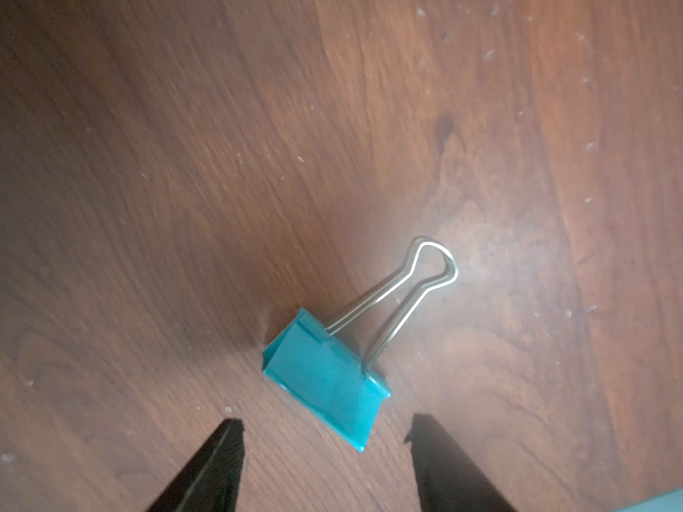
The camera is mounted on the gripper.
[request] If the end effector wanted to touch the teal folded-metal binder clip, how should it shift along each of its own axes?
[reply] I'd say 9 mm to the left, 3 mm up and 22 mm forward.
